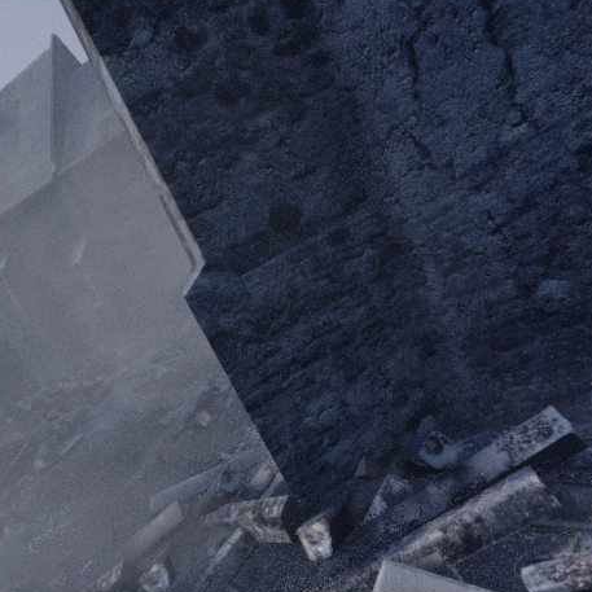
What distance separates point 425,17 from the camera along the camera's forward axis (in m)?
2.46

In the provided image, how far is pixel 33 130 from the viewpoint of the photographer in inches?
706

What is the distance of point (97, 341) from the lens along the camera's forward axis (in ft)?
60.5

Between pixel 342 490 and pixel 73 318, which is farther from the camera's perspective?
pixel 73 318

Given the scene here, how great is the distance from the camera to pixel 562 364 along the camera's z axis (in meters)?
2.84

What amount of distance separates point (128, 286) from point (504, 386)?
1699cm

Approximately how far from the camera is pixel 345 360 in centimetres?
281

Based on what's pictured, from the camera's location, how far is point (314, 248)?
2687 mm

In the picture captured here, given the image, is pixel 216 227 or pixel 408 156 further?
pixel 408 156

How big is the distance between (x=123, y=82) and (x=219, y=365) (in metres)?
6.47

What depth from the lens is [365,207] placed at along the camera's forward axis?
2872 millimetres

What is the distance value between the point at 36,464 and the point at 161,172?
7.04 m

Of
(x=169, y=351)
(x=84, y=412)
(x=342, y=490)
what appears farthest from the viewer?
(x=169, y=351)

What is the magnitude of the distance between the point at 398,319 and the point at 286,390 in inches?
36.7

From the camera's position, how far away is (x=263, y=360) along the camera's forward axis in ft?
8.57

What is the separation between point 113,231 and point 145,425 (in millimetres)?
12590

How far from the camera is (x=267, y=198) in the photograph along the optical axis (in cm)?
260

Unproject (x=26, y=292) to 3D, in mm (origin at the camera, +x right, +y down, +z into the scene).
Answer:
(-11955, -140, 17922)

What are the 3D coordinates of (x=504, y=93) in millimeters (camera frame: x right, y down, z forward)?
(1182, -1142, 2477)

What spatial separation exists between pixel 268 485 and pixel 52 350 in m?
18.1

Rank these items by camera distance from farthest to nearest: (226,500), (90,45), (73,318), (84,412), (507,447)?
(73,318) → (84,412) → (226,500) → (507,447) → (90,45)

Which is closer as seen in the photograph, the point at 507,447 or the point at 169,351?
the point at 507,447

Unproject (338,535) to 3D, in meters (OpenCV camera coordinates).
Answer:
(0.27, 1.55, 2.60)
